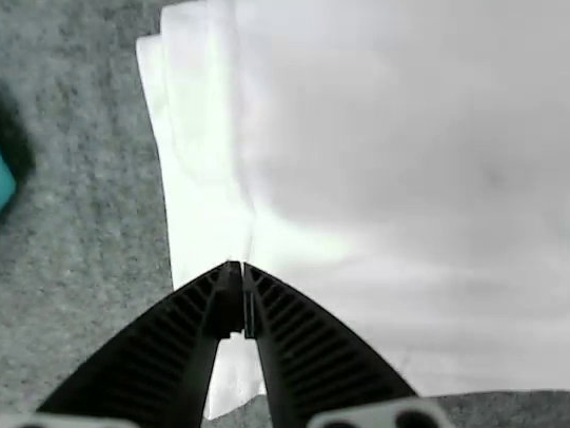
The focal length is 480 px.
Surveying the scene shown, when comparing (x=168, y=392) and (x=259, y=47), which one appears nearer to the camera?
(x=168, y=392)

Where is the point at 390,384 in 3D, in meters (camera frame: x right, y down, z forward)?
(0.018, 0.030, 0.087)

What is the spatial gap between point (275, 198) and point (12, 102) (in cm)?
9.0

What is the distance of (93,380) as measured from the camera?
0.085 meters

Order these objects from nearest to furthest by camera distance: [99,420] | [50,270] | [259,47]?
[99,420]
[259,47]
[50,270]

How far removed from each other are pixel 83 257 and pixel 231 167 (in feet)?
0.212

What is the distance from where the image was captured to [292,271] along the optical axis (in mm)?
175

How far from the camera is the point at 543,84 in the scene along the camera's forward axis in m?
0.152

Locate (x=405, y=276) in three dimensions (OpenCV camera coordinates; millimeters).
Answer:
(44, 23, 179)

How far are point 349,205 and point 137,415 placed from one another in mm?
105

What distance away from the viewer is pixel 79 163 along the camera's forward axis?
0.513 ft

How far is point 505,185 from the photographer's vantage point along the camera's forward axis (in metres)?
0.165

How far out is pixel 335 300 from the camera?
182 millimetres

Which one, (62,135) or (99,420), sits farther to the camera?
(62,135)

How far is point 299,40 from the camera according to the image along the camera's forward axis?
143mm

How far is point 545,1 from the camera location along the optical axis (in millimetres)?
142

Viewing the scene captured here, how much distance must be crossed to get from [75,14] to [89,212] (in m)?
0.065

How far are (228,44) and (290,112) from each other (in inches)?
1.11

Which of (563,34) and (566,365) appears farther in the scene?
(566,365)

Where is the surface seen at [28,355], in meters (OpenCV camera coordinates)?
(-0.102, 0.056, 0.188)

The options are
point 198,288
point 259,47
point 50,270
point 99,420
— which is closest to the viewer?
point 99,420

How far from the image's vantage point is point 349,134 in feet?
0.511

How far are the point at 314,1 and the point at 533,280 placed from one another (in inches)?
4.97
